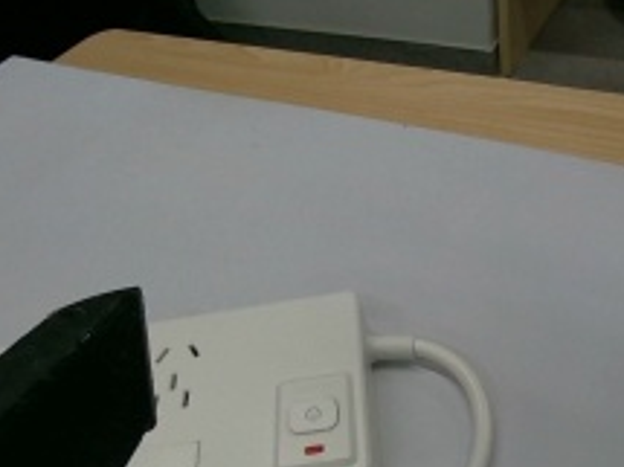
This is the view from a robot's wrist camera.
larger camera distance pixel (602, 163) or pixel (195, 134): pixel (195, 134)
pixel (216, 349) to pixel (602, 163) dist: 22 centimeters
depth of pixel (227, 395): 24 centimeters
